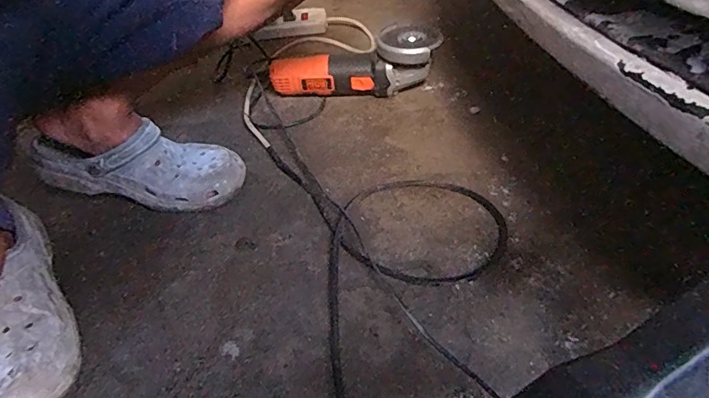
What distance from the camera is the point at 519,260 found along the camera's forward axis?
0.525 metres

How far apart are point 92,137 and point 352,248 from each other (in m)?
0.351

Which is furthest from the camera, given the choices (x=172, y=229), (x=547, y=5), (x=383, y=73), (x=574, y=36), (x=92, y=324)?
(x=383, y=73)

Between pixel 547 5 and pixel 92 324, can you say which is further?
pixel 92 324

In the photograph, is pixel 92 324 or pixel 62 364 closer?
pixel 62 364

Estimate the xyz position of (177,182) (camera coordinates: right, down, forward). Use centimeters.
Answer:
(-23.1, -2.2, 61.5)

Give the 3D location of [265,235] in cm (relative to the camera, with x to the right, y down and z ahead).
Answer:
(-11.2, 4.6, 59.1)

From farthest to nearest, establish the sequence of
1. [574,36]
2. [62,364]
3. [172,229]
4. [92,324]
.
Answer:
1. [172,229]
2. [92,324]
3. [62,364]
4. [574,36]

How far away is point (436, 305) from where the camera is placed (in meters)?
0.492

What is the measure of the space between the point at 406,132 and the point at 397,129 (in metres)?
0.016

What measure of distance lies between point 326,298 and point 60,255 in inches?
13.49

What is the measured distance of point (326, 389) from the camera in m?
0.441

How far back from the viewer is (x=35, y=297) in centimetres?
48.1

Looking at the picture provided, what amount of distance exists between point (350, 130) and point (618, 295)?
1.411 feet

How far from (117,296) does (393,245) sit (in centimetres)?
33.0

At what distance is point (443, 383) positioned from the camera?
43.2 centimetres

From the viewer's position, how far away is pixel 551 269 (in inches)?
20.21

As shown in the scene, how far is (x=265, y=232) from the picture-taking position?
59.5 centimetres

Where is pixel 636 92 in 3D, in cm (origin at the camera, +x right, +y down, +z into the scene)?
(18.0, -6.8, 30.2)

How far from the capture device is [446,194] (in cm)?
60.9

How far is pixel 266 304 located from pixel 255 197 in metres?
0.174

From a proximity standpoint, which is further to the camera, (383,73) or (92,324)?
(383,73)

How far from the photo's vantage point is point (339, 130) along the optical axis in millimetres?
748
